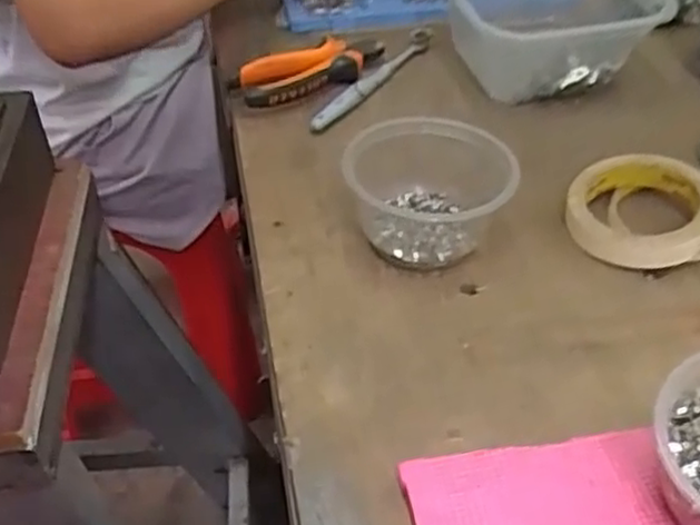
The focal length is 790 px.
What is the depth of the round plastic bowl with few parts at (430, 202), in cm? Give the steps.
Opposite edges: (341, 173), (520, 173)
Actual size across the line of sight ≈ 12.5 cm
Size in the image = 520 − 341 = 179 px
Distance from the camera = focal length × actual size / size in the image = 790 × 12.5 / 179 = 55.2 cm
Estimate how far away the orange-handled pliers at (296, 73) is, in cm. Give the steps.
Opposite edges: (230, 91), (384, 45)
Actual size across the line of sight ≈ 14.3 cm
Size in the image = √((384 − 230)² + (91 − 45)²) = 161 px
Distance from the camera = focal length × actual size / size in the image = 790 × 14.3 / 161 = 70.2 cm
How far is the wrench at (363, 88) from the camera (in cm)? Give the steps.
Opposite edges: (310, 131), (430, 33)
Actual size across the line of sight ≈ 13.9 cm
Size in the image = √((430 − 310)² + (131 − 33)²) = 155 px
Distance from the camera = focal length × actual size / size in the image = 790 × 13.9 / 155 = 70.8 cm
